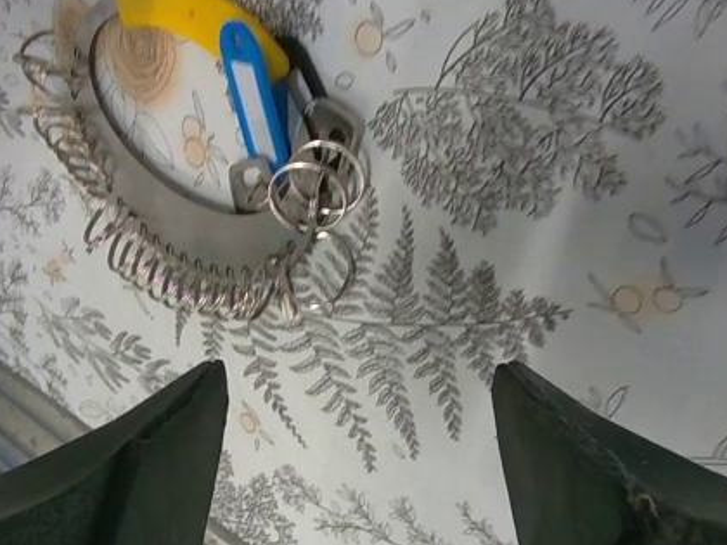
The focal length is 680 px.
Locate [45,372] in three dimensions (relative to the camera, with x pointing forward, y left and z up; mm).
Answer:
(338, 160, -50)

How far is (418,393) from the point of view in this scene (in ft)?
0.658

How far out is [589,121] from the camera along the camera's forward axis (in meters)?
0.154

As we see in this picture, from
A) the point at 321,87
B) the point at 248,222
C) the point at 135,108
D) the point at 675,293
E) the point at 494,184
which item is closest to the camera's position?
the point at 675,293

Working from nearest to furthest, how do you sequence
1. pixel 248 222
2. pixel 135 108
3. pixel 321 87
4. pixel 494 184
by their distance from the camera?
1. pixel 494 184
2. pixel 321 87
3. pixel 248 222
4. pixel 135 108

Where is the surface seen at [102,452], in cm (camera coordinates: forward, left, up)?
(9.2, 3.6, -2.5)

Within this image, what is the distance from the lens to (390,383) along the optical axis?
20.6 cm

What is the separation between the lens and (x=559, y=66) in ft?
0.509

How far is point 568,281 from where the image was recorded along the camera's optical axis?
0.165 m

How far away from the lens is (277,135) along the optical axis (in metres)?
0.199

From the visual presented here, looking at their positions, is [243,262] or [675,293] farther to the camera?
[243,262]

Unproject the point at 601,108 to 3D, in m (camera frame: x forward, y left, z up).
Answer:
(0.152, -0.053, 0.037)

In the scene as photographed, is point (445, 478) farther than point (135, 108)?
No

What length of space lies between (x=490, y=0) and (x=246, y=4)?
0.081 metres

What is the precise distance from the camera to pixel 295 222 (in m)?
0.214

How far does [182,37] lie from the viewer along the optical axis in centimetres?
22.5

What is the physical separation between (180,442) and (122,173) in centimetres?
17.6

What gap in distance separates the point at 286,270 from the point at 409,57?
0.080 m

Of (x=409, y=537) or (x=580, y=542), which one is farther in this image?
(x=409, y=537)

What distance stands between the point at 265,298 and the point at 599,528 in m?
0.161

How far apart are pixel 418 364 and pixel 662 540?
0.133 m

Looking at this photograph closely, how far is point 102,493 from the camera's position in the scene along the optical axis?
8.1 cm

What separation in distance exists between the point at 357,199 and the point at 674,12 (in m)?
0.093
